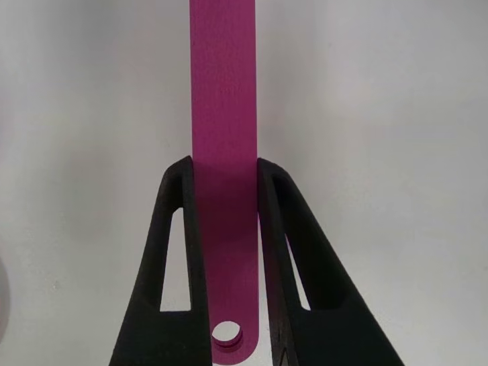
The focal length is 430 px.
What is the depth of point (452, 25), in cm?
17.4
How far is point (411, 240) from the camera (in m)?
0.178
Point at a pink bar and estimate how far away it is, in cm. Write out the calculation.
Pixel: (221, 243)
Endpoints: (193, 159), (256, 158)
Apparent size = √((256 − 193)² + (159 − 158)²) = 63 px
True size ≈ 1.8 cm
Depth = focal length × true size ÷ apparent size = 430 × 1.8 ÷ 63 = 12.3 cm
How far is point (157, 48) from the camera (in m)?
0.171
